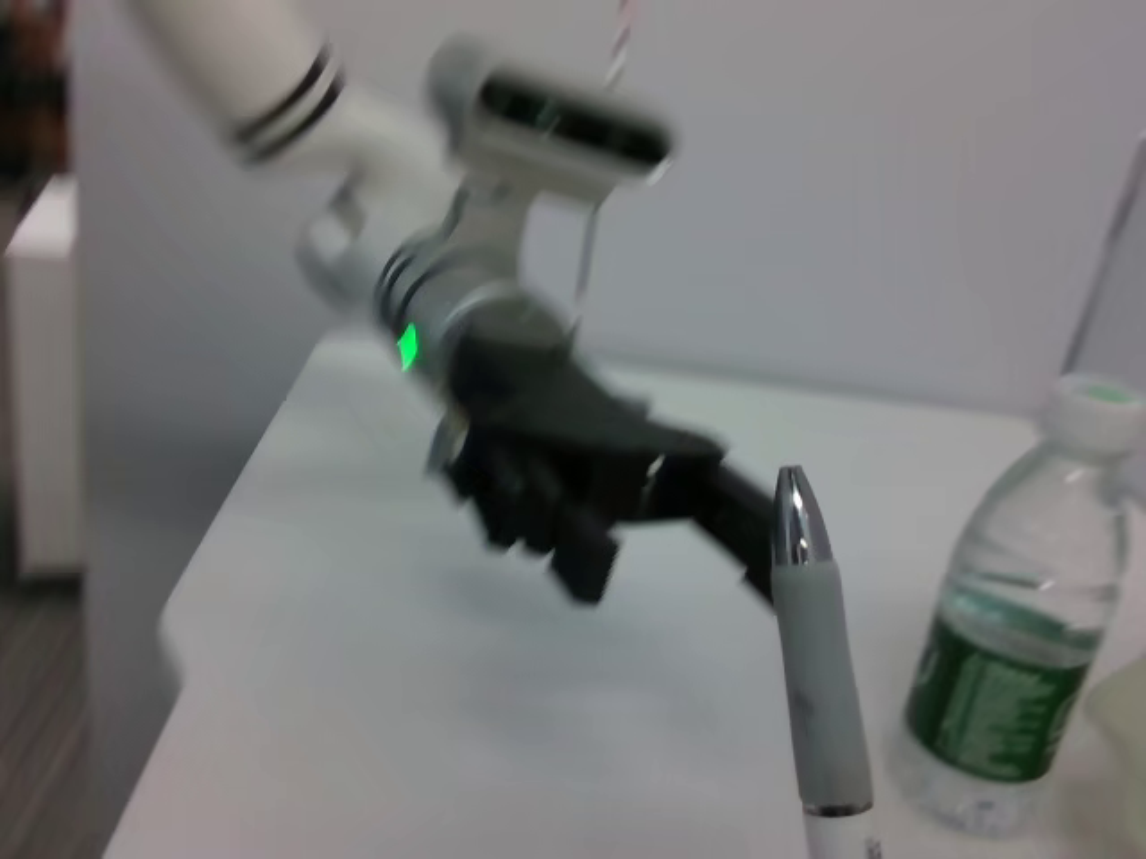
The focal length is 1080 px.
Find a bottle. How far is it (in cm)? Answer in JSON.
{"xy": [1021, 700], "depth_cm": 39.9}
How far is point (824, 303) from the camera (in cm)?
86.3
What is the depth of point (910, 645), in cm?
55.4
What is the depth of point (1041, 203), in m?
0.828
